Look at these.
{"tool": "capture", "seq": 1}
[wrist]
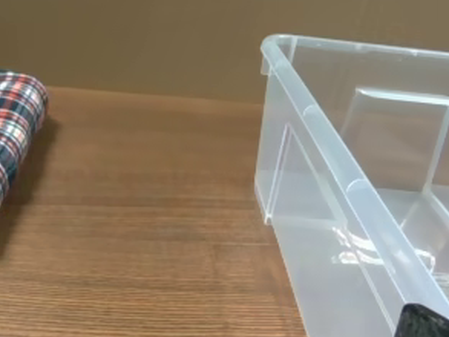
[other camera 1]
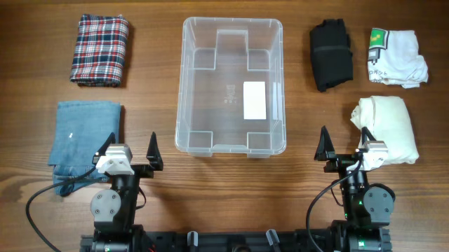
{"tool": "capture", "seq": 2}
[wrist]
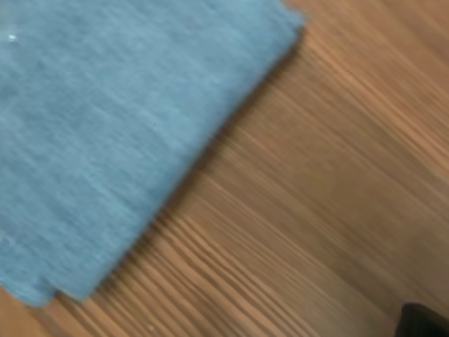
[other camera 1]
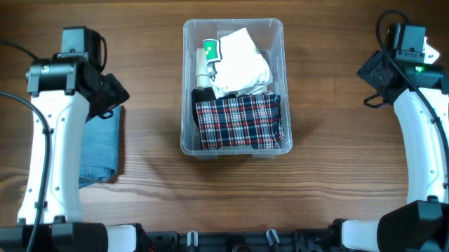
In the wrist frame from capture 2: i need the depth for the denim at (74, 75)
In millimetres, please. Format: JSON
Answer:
{"estimate_mm": 251}
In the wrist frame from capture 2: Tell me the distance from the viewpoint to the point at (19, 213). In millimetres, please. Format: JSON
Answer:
{"estimate_mm": 258}
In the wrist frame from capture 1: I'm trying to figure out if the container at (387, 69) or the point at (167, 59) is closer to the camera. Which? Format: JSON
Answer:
{"estimate": "container at (387, 69)"}
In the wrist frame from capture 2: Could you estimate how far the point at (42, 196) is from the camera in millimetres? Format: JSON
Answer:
{"estimate_mm": 258}
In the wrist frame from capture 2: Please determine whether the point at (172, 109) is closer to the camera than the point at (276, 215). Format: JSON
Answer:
{"estimate": true}
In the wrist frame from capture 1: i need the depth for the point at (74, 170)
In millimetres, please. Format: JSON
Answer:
{"estimate_mm": 444}
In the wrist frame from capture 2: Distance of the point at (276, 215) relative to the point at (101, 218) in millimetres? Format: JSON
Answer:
{"estimate_mm": 108}
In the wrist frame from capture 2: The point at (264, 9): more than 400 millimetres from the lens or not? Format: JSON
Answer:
{"estimate": false}
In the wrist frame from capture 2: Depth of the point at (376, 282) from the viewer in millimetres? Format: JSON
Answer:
{"estimate_mm": 318}
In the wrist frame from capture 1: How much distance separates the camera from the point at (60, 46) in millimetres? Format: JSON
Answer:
{"estimate_mm": 571}
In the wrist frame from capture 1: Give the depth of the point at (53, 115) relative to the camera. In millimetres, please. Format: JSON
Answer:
{"estimate_mm": 528}
